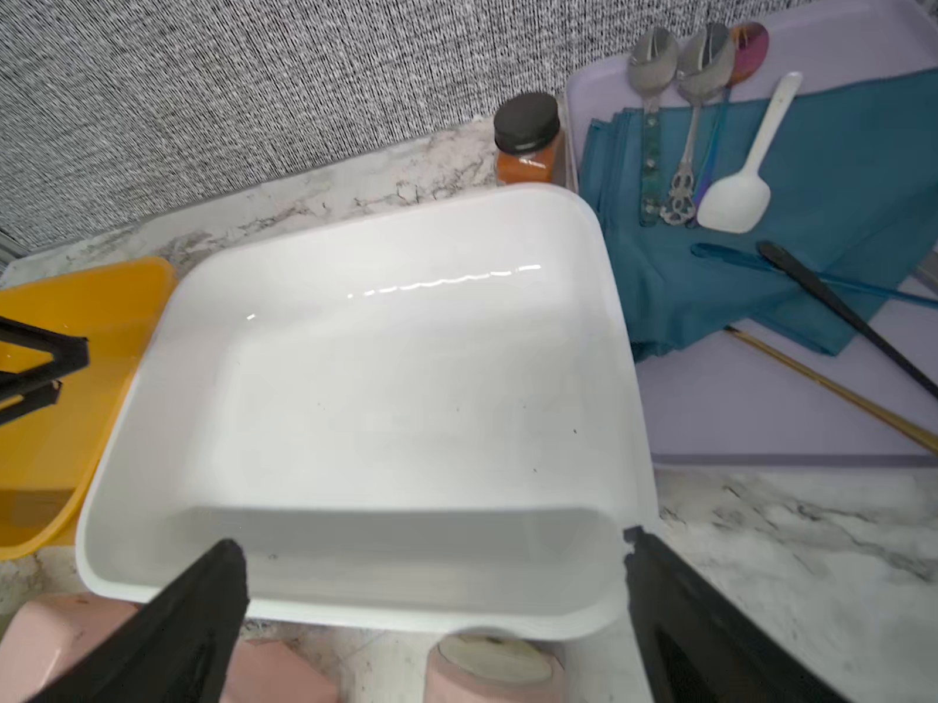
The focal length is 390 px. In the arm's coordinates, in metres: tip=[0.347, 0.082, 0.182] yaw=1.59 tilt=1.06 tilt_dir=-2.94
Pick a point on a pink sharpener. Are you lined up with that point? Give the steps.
Pink sharpener: at (495, 670)
Where the gripper would land if lowered vertically: (520, 592)
Offset right in the image ≈ -0.005 m
Offset up in the image ≈ -0.027 m
Image right, in the arm's axes = (cos(yaw), sin(yaw)) = (cos(1.59), sin(1.59)) = (-0.019, 1.000)
Image up, in the arm's axes = (-sin(yaw), cos(yaw)) = (-1.000, -0.019)
Move = offset right × image right + offset up × image up = -0.005 × (-0.019, 1.000) + (-0.027) × (-1.000, -0.019) = (0.027, -0.004) m
New position = tip + move = (0.347, 0.082) + (0.027, -0.004) = (0.374, 0.078) m
Distance to move = √(0.027² + (-0.004)²) = 0.027 m
Lined up (within 0.02 m)? 0.027 ≥ 0.02, so no
